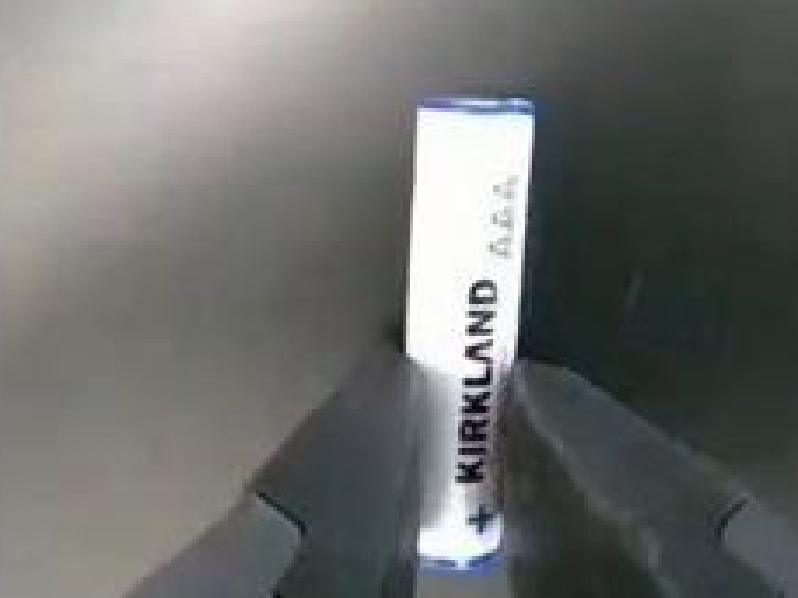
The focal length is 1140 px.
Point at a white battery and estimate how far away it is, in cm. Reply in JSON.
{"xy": [474, 131], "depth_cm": 9.7}
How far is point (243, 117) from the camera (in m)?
0.103
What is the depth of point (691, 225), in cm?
10.1
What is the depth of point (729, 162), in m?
0.099
